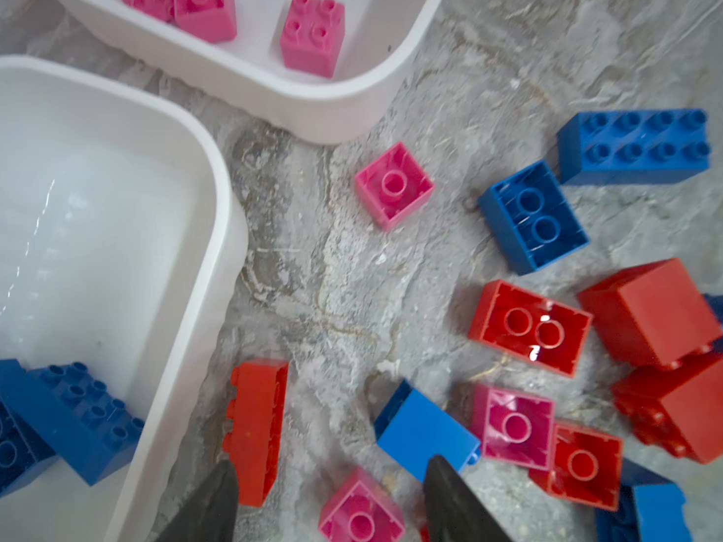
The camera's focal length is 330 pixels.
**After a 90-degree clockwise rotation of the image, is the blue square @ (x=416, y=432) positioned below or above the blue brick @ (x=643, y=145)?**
above

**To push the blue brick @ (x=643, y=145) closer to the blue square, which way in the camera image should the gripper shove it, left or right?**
left

